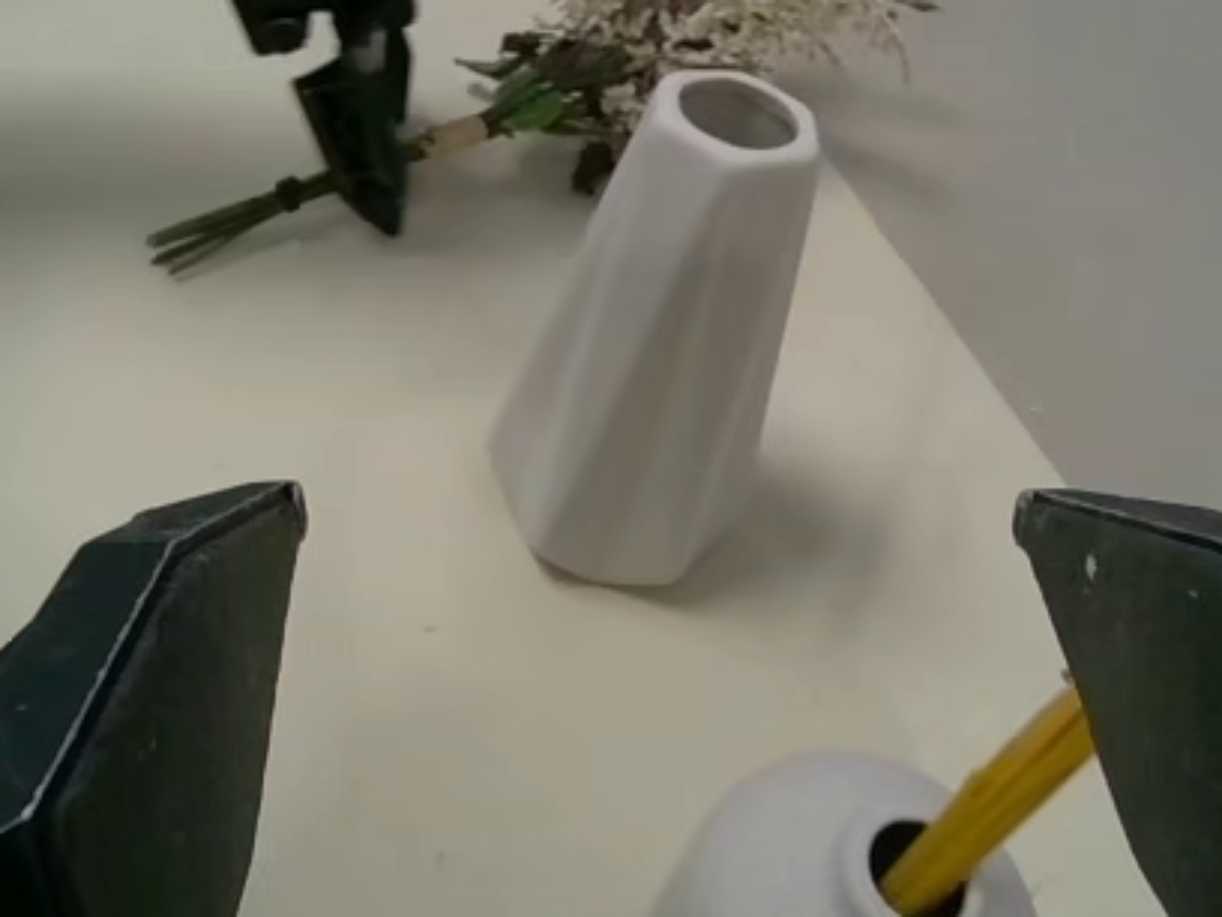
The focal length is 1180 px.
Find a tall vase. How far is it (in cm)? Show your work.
Location: (636, 403)
Edge pixels: (570, 572), (790, 99)
Size in pixels = √((790 − 570)² + (572 − 99)²) = 522 px
True size ≈ 14.4 cm
Depth = focal length × true size ÷ size in pixels = 1180 × 14.4 ÷ 522 = 32.6 cm
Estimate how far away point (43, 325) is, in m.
0.381
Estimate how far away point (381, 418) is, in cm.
38.2
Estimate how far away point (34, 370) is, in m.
0.368
